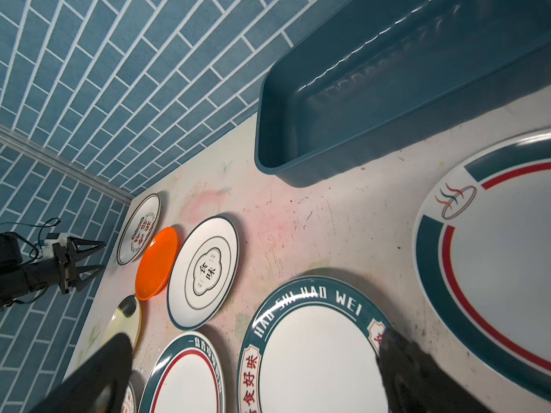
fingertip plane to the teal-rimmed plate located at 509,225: 10.8 cm.
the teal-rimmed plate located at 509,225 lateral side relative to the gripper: Right.
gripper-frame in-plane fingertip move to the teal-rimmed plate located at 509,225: 21.0 cm to the right, 2.0 cm down.
